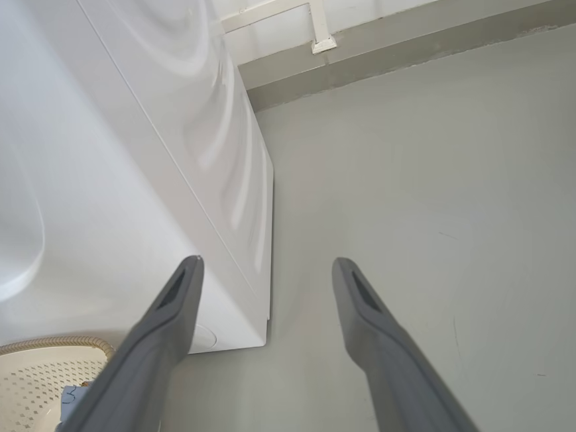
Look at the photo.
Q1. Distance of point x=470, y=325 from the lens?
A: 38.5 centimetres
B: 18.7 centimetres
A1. A: 38.5 centimetres

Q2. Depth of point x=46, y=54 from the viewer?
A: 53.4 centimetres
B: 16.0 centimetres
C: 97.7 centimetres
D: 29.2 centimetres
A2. B: 16.0 centimetres

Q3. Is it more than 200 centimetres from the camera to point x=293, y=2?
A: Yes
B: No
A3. B: No

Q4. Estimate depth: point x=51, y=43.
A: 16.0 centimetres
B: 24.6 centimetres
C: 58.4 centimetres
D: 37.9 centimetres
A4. A: 16.0 centimetres

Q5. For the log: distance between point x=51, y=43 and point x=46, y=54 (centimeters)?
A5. 0.6 centimetres

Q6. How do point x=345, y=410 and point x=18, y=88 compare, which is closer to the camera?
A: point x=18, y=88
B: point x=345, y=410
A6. A: point x=18, y=88

